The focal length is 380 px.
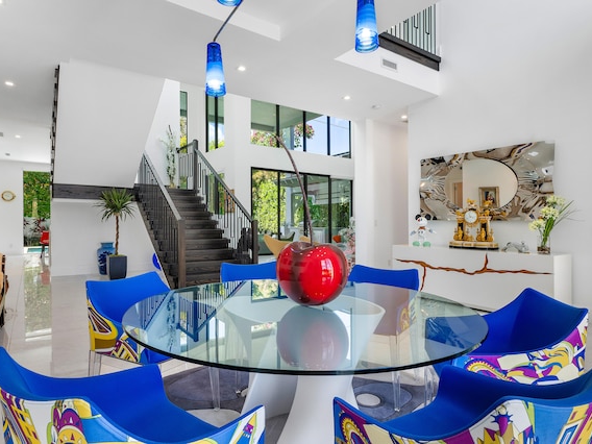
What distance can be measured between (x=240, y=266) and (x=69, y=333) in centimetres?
198

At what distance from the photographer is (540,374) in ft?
4.91

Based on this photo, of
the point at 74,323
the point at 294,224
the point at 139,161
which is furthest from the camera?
the point at 294,224

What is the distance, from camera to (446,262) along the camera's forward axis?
16.9ft

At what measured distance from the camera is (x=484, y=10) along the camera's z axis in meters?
5.24

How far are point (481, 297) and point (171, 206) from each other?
4.29 meters

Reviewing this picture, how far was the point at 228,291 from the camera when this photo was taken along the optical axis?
235cm

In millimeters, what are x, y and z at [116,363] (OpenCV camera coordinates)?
(-1419, 1115, 2995)

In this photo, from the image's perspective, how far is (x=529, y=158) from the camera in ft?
15.5

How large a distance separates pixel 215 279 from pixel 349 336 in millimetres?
4273

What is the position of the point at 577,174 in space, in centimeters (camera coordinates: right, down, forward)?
(313, -53, 435)

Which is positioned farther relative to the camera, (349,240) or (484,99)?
(349,240)

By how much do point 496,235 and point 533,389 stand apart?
14.7 feet

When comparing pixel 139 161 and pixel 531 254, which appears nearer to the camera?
pixel 531 254

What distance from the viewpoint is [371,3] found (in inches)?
74.0

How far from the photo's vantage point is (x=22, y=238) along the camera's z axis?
12.2m

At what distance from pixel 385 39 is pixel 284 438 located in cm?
463

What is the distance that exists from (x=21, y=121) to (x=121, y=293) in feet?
23.8

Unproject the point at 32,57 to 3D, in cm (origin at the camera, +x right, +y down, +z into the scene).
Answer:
(-316, -197, 453)

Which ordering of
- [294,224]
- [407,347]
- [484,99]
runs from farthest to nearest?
[294,224] > [484,99] > [407,347]

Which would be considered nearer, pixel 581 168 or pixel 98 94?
pixel 581 168

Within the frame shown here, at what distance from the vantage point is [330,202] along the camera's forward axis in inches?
448

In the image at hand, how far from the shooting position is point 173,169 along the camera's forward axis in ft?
28.9
